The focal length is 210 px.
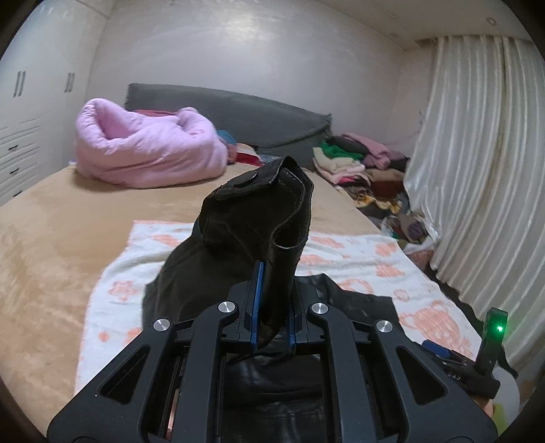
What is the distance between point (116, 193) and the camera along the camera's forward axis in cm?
67.7

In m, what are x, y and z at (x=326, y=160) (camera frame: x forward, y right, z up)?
(1.790, 0.479, 0.513)

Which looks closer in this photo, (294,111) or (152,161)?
(152,161)

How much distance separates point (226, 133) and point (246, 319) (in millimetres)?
1494

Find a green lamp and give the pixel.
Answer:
(498, 329)

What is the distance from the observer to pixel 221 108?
1.83 meters

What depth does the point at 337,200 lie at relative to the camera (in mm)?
1299

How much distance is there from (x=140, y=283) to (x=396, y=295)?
2.261 feet

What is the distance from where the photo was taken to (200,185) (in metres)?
0.97

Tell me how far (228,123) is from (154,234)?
1678mm

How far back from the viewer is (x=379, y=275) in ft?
2.03

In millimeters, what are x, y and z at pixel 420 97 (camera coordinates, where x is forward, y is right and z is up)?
(1689, 1729, 1413)

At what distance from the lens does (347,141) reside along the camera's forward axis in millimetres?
1728

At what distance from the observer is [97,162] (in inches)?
24.18

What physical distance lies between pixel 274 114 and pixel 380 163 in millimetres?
1135

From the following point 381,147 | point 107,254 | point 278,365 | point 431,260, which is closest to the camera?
point 278,365

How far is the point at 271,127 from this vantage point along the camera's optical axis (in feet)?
6.37

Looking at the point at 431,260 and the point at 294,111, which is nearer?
the point at 431,260
